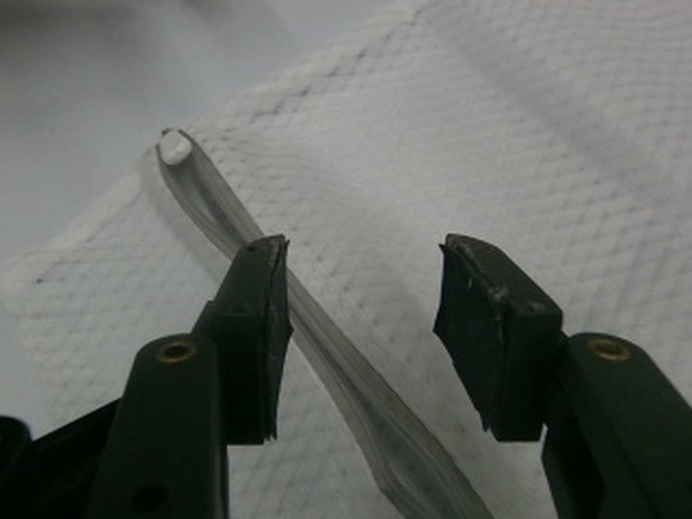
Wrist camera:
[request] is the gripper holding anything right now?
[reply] no, the jaws are open with nothing gripped between them.
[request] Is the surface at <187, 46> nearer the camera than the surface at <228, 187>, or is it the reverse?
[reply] The surface at <228, 187>
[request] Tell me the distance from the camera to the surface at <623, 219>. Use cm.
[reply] Roughly 14.4 cm
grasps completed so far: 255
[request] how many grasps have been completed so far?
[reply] 255 grasps
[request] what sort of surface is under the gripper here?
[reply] white, mesh-like textured fabric
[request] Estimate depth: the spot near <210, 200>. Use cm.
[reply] Roughly 16.4 cm
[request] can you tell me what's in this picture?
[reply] a pair of dark gripper jaws is open above a white textured material with a long grey strip running diagonally across it.
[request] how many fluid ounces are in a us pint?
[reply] there are 16 us fluid ounces in a us pint.
